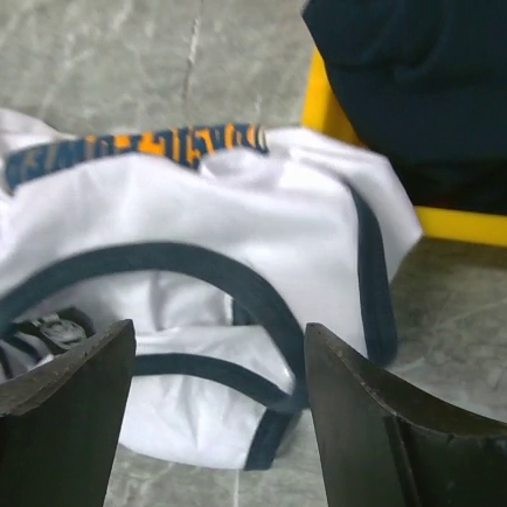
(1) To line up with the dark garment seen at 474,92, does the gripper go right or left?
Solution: Right.
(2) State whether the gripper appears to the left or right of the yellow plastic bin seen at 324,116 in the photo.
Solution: Left.
